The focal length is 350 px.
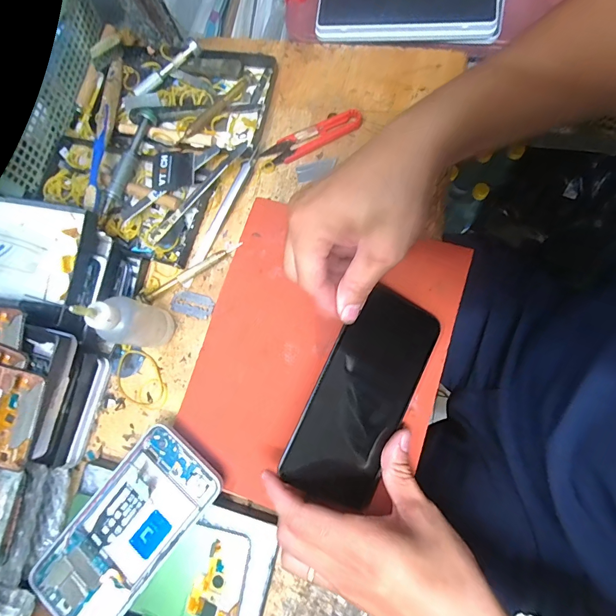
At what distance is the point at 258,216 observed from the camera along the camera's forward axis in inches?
13.17

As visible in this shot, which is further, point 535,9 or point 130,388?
point 535,9

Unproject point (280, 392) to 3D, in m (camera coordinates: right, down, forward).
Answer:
(-0.023, 0.073, 0.306)

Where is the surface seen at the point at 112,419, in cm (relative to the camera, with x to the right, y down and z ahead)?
(-17.9, 10.2, 32.4)

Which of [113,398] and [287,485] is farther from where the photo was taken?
[113,398]

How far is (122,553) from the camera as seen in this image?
10.98 inches

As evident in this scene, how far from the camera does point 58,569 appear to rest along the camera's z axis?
0.929 ft

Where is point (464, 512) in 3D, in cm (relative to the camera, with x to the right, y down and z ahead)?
(16.3, 21.4, 37.2)

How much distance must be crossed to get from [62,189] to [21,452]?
0.249 m

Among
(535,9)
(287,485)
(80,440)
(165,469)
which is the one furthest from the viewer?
(535,9)

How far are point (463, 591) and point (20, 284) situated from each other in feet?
1.325

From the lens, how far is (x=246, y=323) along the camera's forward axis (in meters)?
0.320

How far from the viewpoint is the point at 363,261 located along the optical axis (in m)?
0.233

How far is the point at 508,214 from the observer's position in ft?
2.692

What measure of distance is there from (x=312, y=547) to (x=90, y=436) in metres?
0.224

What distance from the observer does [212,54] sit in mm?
352

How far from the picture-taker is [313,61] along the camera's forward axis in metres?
0.358

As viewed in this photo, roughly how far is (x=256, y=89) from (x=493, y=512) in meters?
0.489

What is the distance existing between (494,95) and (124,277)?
0.327m

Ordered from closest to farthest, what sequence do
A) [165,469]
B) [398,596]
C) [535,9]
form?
[398,596] → [165,469] → [535,9]

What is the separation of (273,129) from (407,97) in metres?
0.132

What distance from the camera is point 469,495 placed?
38.1cm

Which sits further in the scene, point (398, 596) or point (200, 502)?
point (200, 502)
